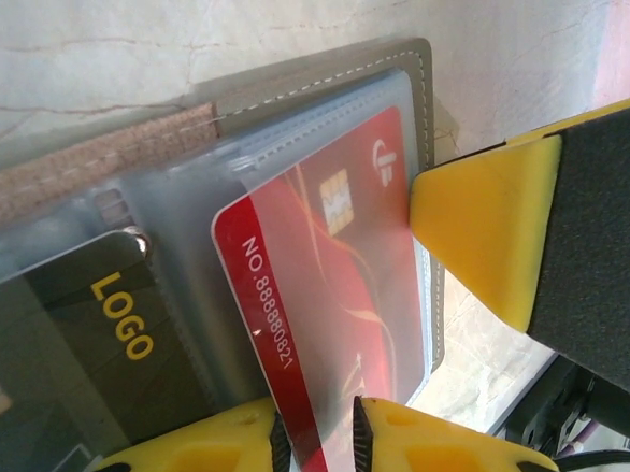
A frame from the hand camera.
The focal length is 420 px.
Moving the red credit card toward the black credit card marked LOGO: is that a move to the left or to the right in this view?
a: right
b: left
b
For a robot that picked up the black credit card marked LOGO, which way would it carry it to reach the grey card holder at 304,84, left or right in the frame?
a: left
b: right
b
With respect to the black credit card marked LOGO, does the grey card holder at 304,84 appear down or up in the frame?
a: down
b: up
b
